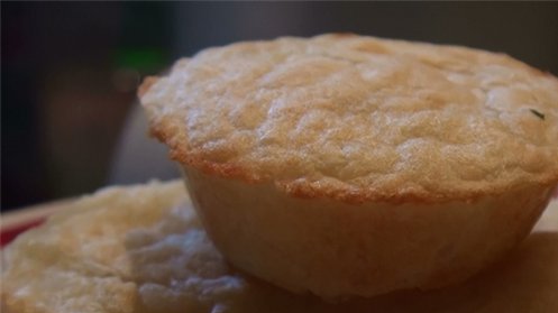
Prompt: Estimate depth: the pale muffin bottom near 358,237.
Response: It's 23.4 centimeters away.

